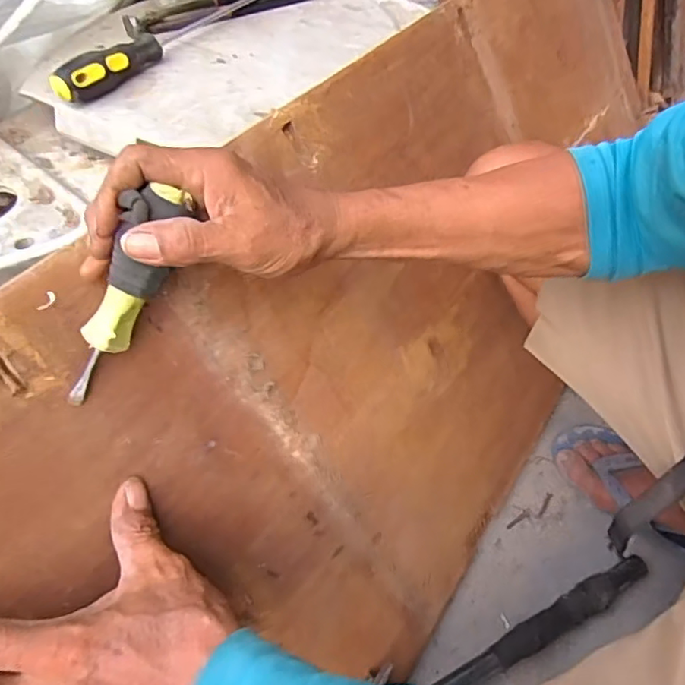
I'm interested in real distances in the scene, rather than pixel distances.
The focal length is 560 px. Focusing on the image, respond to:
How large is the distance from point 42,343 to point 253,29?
1.371 feet

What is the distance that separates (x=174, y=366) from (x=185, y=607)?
0.491 feet

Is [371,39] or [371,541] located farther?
[371,39]

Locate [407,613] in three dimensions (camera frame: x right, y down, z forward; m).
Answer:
(0.065, 0.255, 0.549)

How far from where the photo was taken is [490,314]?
60.8 cm

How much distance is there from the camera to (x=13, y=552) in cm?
34.4

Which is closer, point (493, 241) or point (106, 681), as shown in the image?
point (106, 681)

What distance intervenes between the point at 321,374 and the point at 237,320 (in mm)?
91

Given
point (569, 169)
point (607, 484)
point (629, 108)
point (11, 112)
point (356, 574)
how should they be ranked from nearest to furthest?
point (569, 169) < point (356, 574) < point (11, 112) < point (607, 484) < point (629, 108)

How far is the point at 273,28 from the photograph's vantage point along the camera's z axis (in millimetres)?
588

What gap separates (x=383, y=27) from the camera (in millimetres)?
612

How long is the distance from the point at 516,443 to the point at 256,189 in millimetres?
480

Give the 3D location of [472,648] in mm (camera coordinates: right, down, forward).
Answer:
(133, 302, 572)

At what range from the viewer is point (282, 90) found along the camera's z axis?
19.92 inches

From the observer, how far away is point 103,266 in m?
0.343

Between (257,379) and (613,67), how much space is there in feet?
2.450

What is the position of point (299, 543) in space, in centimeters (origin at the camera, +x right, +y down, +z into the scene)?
(-3.2, 15.9, 46.7)

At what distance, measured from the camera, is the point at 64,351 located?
352 mm

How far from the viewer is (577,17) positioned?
0.733 metres

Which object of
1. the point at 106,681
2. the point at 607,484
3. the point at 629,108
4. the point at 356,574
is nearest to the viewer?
the point at 106,681

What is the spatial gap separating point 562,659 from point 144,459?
0.455 m

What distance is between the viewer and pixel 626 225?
0.355 m

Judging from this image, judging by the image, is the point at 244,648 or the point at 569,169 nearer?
the point at 244,648
